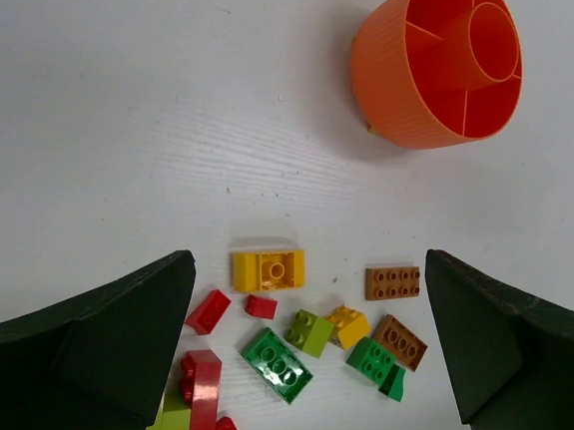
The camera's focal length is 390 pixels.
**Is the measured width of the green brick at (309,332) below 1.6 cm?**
No

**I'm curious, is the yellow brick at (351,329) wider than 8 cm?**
No

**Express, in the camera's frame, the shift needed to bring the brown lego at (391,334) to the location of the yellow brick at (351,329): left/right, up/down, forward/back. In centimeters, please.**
Left by 4 cm; up by 2 cm; back by 5 cm

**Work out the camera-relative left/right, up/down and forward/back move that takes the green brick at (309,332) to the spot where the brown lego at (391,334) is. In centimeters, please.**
Right by 8 cm; down by 2 cm; forward by 7 cm

